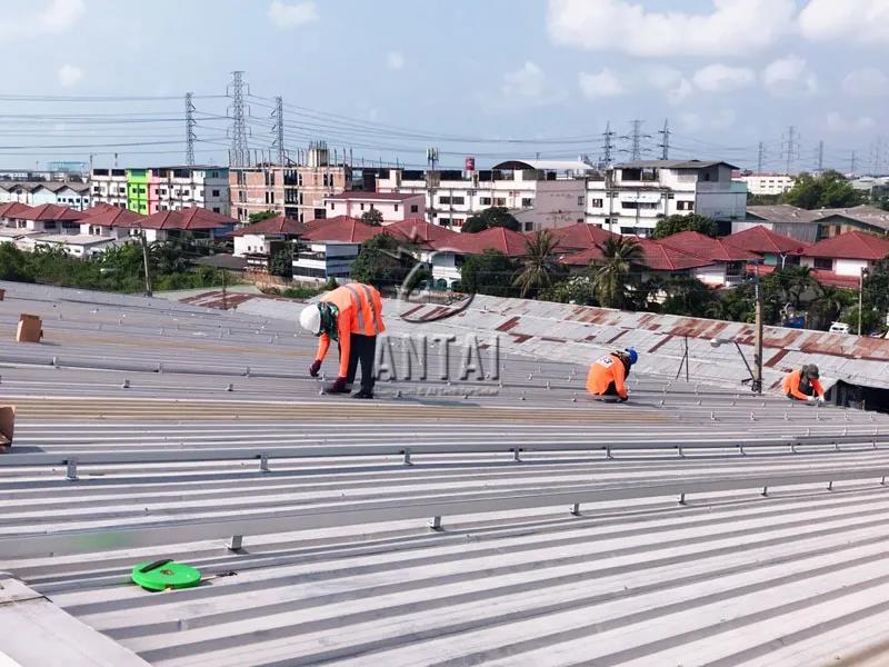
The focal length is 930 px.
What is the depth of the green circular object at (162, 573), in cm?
327.9
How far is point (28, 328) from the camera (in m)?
9.430
